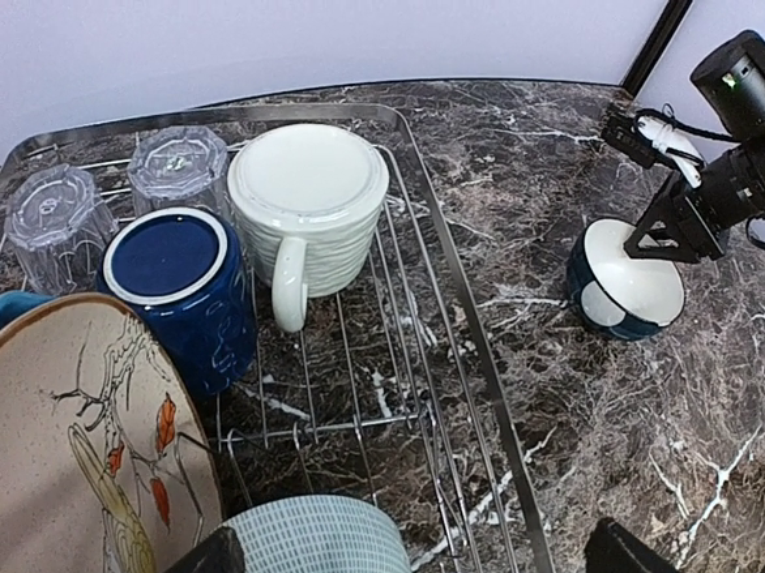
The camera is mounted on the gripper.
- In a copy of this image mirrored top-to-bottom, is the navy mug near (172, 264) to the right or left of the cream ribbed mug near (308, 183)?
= left
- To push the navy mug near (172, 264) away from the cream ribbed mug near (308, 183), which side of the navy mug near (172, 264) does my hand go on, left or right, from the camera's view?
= right
